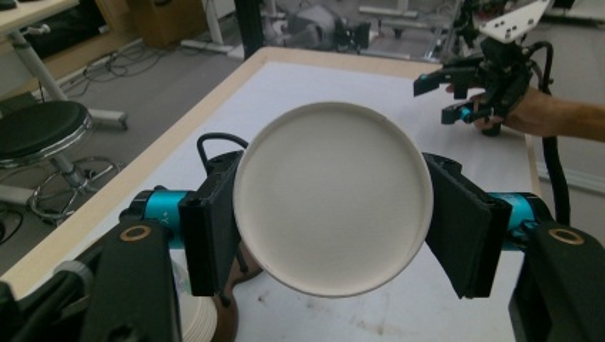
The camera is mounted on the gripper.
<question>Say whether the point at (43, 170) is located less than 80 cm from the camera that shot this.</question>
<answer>nope</answer>
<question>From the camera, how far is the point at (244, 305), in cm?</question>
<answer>30.9 cm</answer>
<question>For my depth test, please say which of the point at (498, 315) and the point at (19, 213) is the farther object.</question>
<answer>the point at (19, 213)</answer>
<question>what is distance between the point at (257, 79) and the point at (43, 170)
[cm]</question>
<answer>144.2 cm</answer>
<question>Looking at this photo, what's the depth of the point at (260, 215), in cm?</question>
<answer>7.8 cm</answer>
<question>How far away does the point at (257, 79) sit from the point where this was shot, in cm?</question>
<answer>64.3 cm</answer>
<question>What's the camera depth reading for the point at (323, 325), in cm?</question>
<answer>29.0 cm</answer>
